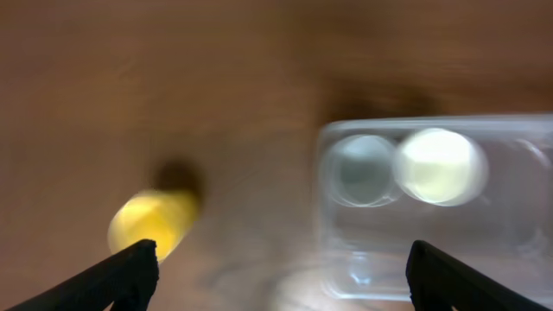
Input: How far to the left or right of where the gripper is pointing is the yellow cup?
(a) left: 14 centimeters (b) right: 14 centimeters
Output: (a)
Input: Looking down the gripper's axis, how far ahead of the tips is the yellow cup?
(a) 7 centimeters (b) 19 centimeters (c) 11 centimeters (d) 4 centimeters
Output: (b)
